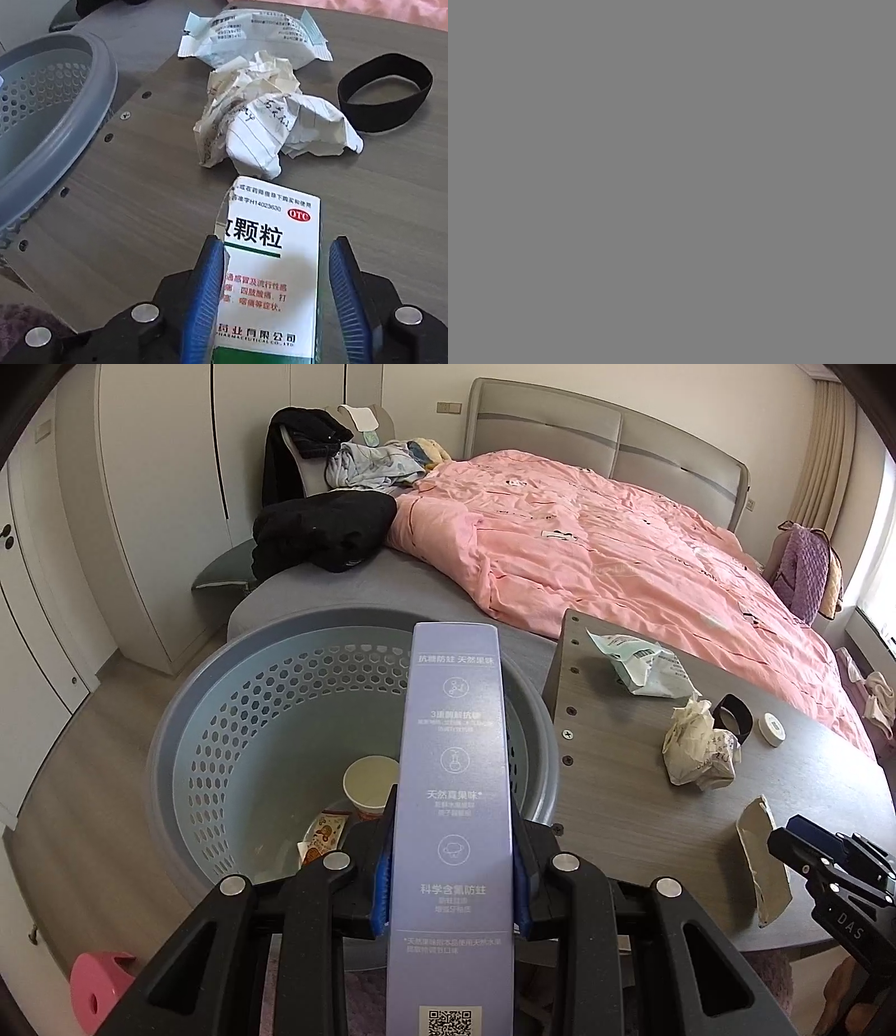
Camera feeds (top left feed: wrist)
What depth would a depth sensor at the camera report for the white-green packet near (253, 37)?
24.4 centimeters

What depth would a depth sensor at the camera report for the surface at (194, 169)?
21.5 centimeters

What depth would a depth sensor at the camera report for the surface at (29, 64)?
37.7 centimeters

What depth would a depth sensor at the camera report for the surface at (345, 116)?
18.1 centimeters

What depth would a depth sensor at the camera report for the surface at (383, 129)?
19.3 centimeters

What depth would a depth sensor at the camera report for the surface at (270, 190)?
13.4 centimeters

